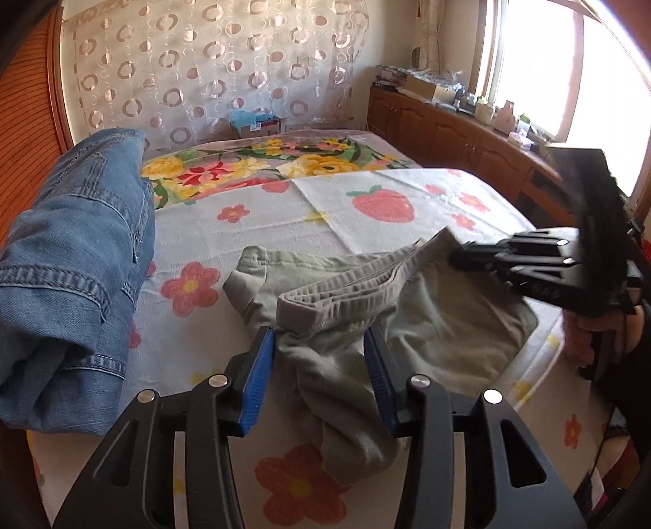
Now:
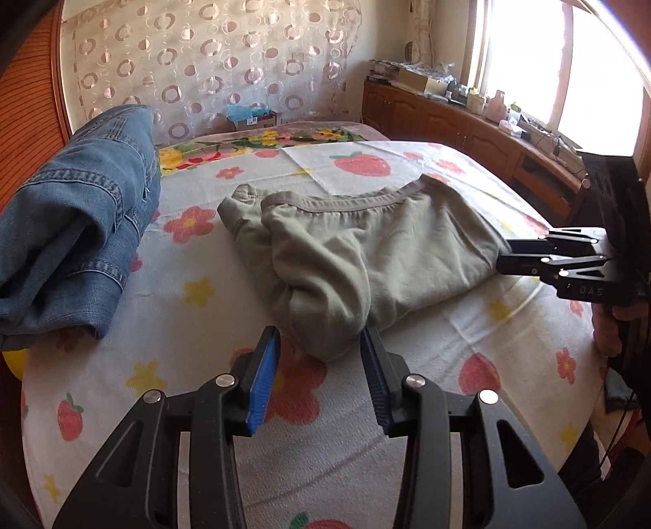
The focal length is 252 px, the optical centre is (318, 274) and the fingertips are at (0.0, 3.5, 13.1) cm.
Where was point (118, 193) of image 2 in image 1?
[98, 291]
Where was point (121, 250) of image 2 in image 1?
[115, 334]
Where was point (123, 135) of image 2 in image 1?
[100, 189]
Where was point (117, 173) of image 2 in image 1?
[93, 261]
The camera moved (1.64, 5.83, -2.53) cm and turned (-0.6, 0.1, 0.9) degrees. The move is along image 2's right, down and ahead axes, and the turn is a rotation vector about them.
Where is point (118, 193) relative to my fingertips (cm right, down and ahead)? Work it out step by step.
Match in image 1: (98, 291)
Lens distortion: too large to triangulate
Depth ≈ 11.2 cm
Right of the camera ≈ -12.3 cm
Down from the camera ≈ -5.0 cm
From the fingertips = (right, down, depth) - fingertips = (-12.3, -5.0, 11.2) - (0.0, 3.5, 13.1) = (-12.3, -8.5, -1.9) cm
Is that point where the fingertips would close? no
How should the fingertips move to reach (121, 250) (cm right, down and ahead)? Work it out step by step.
Match in image 1: (115, 334)
Lens distortion: too large to triangulate
Depth ≈ 14.7 cm
Right of the camera ≈ -15.0 cm
Down from the camera ≈ -1.8 cm
From the fingertips = (right, down, depth) - fingertips = (-15.0, -1.8, 14.7) - (0.0, 3.5, 13.1) = (-15.0, -5.3, 1.6) cm
Is that point where the fingertips would close? no
